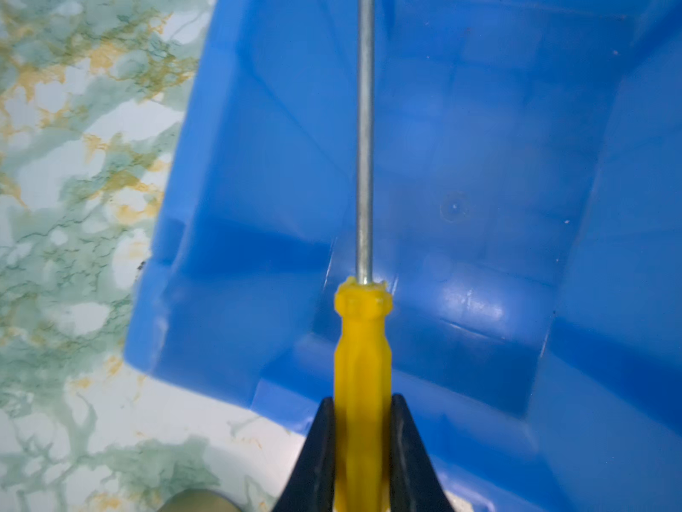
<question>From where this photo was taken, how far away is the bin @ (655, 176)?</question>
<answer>It's 110 mm away.</answer>
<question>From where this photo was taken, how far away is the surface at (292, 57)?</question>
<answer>It's 92 mm away.</answer>
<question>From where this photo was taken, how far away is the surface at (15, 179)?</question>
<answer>It's 249 mm away.</answer>
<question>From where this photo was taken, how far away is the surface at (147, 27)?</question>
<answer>It's 220 mm away.</answer>
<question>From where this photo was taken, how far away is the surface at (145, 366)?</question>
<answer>It's 75 mm away.</answer>
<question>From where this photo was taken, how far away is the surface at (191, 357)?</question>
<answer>It's 87 mm away.</answer>
